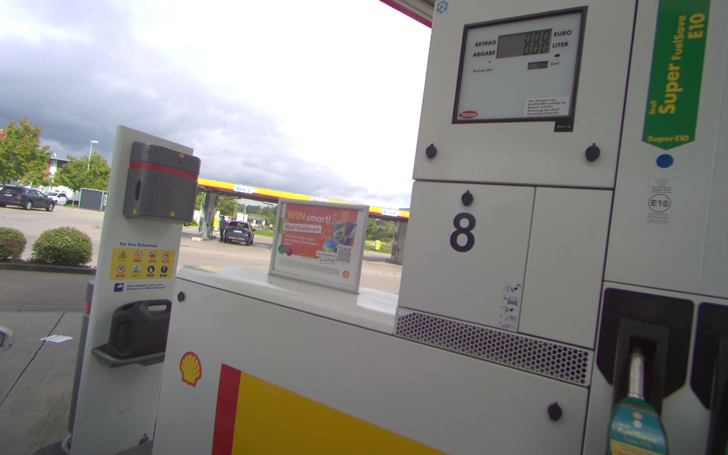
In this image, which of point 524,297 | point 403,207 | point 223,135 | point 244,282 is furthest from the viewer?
point 403,207

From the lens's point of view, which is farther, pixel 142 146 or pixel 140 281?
pixel 140 281

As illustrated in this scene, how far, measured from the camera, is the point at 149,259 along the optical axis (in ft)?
43.0

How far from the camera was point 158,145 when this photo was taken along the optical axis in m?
2.10

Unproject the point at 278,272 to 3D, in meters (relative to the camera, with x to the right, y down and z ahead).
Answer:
(-3.35, 1.28, 14.37)

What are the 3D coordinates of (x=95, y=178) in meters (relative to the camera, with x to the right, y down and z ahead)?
(-35.09, -7.43, 48.60)

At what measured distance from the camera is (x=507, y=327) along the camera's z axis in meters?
8.83

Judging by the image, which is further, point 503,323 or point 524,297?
point 524,297

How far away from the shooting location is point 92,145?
46.7 meters

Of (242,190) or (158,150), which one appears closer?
(158,150)

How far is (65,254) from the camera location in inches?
314

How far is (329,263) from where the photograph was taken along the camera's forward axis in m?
21.1

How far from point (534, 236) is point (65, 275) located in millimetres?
26727

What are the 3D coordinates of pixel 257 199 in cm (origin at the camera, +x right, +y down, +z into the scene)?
(-852, -291, 2953)

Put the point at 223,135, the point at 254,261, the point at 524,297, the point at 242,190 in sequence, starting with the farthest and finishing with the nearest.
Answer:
1. the point at 242,190
2. the point at 524,297
3. the point at 254,261
4. the point at 223,135

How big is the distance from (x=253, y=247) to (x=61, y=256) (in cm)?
1589

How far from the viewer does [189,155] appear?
2.22 metres

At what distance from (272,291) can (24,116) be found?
3872cm

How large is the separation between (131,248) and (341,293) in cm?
961

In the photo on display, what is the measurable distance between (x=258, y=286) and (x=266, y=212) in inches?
382

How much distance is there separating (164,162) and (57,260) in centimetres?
860

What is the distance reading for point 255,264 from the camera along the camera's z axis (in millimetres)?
15779

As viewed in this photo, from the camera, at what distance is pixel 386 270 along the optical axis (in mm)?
22176
